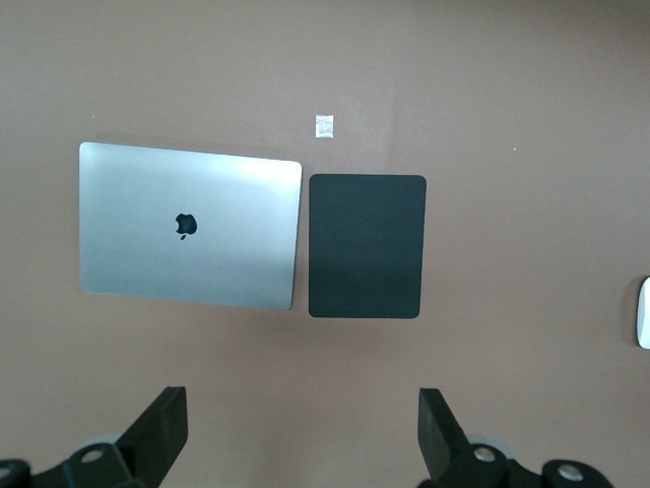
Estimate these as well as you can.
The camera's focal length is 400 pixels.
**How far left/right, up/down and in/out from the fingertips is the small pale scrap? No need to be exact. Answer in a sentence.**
My fingers reach the small pale scrap once I move 0 cm to the right, 20 cm up and 39 cm forward.

